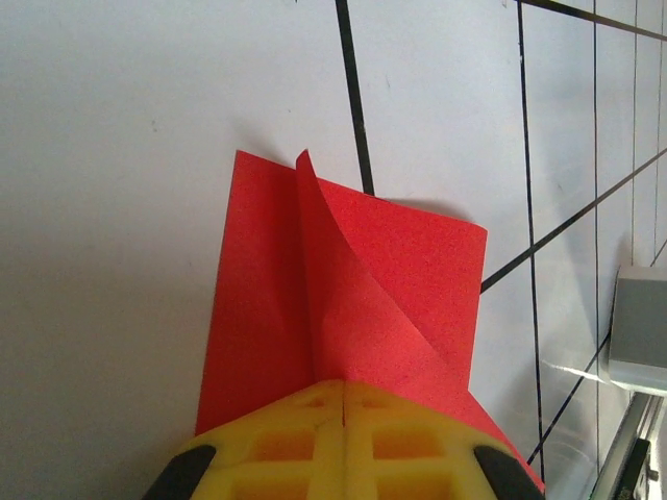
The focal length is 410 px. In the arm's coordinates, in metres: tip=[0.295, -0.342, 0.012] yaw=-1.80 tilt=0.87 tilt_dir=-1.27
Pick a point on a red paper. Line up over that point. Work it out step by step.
Red paper: pixel (350, 285)
Where the gripper would land: (325, 397)
Error right in the picture ≈ 0.000 m
Error up in the picture ≈ 0.028 m
Picture right, in the arm's axes = (cos(yaw), sin(yaw)) = (cos(-1.80), sin(-1.80)) = (-0.227, -0.974)
Picture up, in the arm's axes = (-sin(yaw), cos(yaw)) = (0.974, -0.227)
Move = error right × picture right + error up × picture up = 0.000 × (-0.227, -0.974) + 0.028 × (0.974, -0.227) = (0.027, -0.006) m
Target = tip + move = (0.295, -0.342) + (0.027, -0.006) = (0.322, -0.348) m
Distance to move = √(0.027² + (-0.006)²) = 0.028 m
Lined up before moving (within 0.02 m)? 0.028 ≥ 0.02, so no
